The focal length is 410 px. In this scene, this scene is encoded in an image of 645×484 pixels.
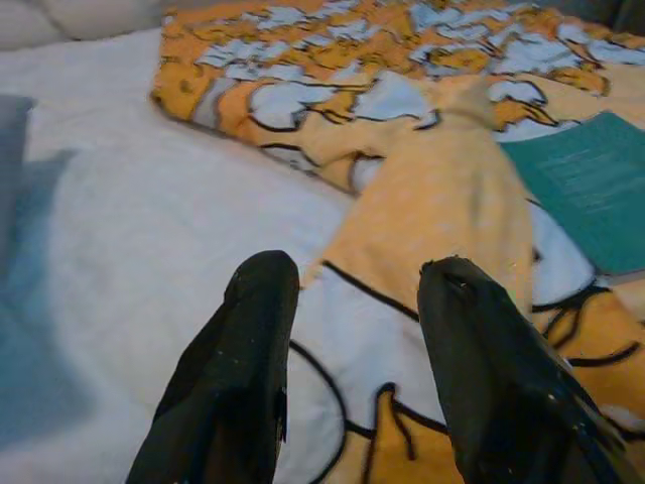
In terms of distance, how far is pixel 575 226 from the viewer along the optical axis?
0.352m

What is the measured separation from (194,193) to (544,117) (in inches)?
16.89

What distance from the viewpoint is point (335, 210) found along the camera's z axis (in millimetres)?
415

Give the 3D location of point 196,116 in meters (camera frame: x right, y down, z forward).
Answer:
(-0.172, -0.173, 0.557)

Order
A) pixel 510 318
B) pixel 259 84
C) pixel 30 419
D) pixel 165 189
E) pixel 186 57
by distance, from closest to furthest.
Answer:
pixel 510 318
pixel 30 419
pixel 165 189
pixel 259 84
pixel 186 57

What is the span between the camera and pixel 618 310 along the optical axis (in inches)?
11.22

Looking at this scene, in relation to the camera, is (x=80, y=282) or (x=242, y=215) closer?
(x=80, y=282)

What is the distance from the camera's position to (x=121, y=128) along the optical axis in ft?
1.958

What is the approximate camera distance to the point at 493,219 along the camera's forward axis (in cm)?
32.0

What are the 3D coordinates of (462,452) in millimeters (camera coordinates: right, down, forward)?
(26, 38, 76)

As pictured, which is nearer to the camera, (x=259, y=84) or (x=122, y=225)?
(x=122, y=225)

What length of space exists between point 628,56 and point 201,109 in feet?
2.215

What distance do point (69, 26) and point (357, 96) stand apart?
0.914 metres

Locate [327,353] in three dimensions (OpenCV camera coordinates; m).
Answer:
(0.002, 0.074, 0.283)

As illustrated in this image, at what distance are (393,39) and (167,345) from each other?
0.721 meters

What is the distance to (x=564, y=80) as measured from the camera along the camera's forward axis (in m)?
0.600

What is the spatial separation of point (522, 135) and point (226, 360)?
0.501 meters

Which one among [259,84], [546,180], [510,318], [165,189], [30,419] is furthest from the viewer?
[259,84]

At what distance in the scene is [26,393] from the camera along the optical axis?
282 mm

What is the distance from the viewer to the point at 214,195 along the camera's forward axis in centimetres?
44.9

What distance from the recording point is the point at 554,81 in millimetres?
595

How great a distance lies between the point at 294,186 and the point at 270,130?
0.078m

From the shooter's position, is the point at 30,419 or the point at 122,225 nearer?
the point at 30,419
